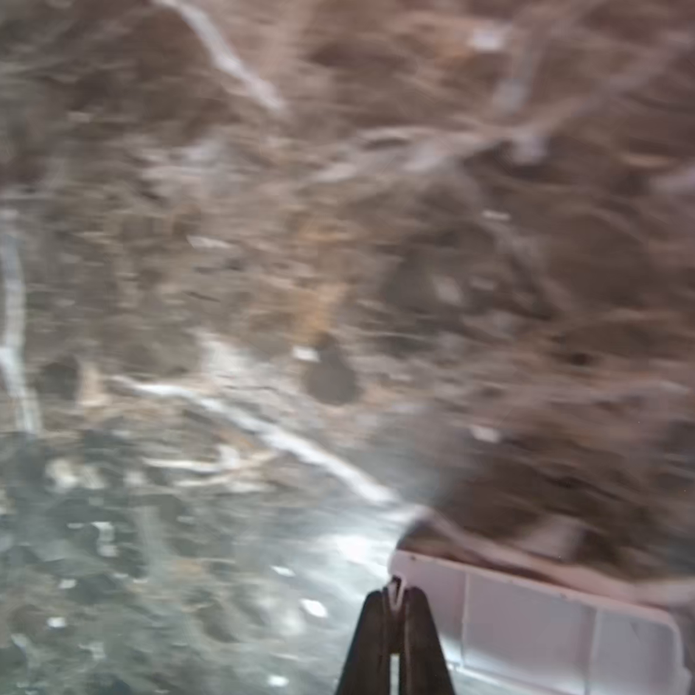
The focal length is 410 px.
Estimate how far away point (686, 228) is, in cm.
7.1
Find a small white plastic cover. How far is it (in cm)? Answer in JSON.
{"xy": [592, 652], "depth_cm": 8.6}
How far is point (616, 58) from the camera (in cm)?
7.1
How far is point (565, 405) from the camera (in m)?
0.082
